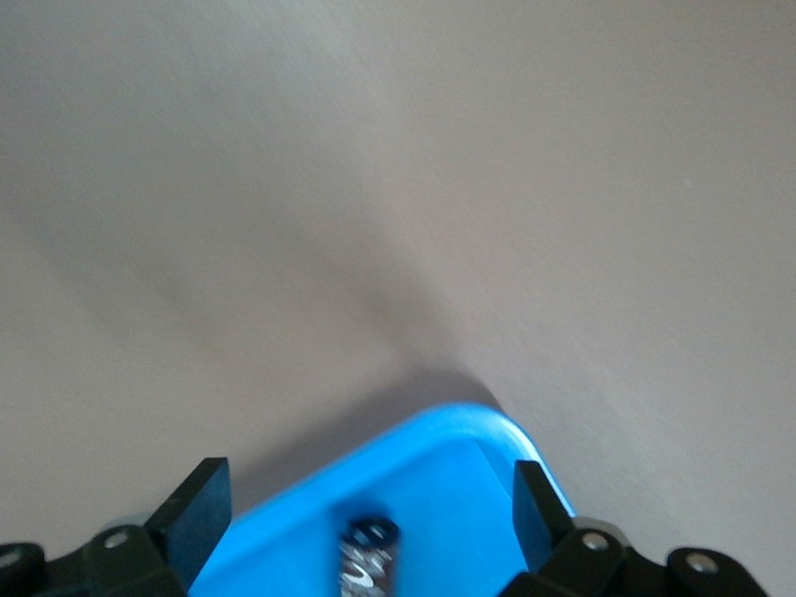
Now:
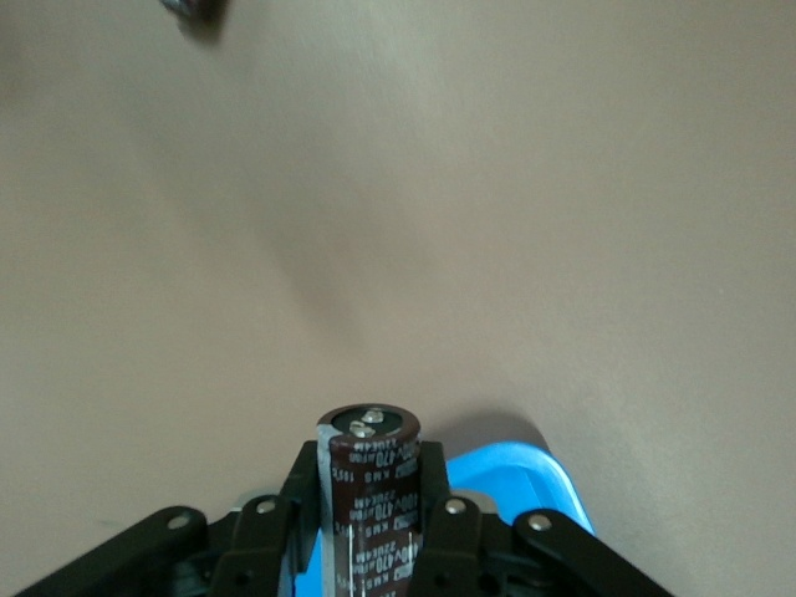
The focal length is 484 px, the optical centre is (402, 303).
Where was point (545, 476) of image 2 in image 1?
[501, 445]
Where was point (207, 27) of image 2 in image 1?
out of view
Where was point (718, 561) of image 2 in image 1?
[719, 521]
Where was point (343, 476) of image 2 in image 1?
moved
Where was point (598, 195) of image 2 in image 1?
[532, 73]
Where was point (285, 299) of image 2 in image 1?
[137, 251]
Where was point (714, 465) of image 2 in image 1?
[705, 404]
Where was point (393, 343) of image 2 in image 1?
[288, 295]
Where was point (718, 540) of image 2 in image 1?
[717, 495]
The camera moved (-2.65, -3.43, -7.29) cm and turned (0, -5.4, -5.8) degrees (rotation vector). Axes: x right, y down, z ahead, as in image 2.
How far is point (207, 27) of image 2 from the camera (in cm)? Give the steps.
Match in image 1: out of view, so can't triangulate
Depth by eye ≈ 30.6 cm
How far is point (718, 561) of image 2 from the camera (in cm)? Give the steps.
Match in image 1: (719, 521)
Lens distortion: small
Without the rotation = (719, 521) rotated by (0, 5.4, 5.8) degrees = (762, 571)
Shift in x = 762 − 718 = 44 px
Pixels from centre = 762 − 402 = 360 px
Depth = (focal length × move right − pixels from centre × move ahead) / shift = (484 × (-2.65) − 360 × (-7.29)) / 44 = (-1282.6 − (-2624.4)) / 44 = 1341.8 / 44 = 30.5 cm
